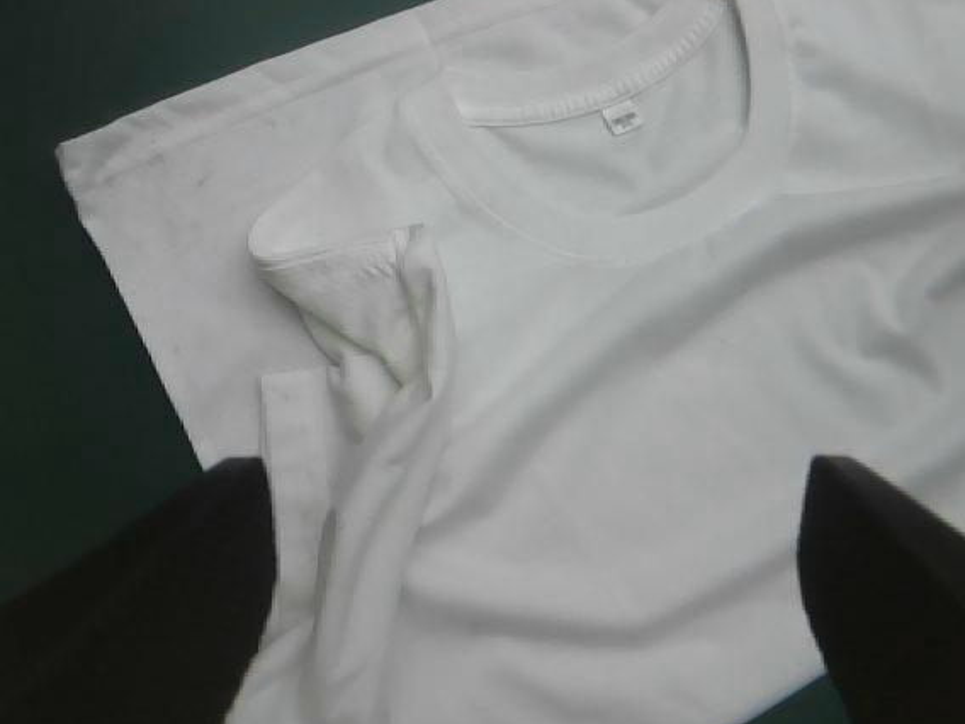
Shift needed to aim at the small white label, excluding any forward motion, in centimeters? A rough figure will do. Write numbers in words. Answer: four centimetres to the right, one centimetre up
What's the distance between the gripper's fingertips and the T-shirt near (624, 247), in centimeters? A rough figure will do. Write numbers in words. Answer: twenty-seven centimetres
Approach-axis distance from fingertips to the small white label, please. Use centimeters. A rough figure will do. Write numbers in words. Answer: twenty-nine centimetres
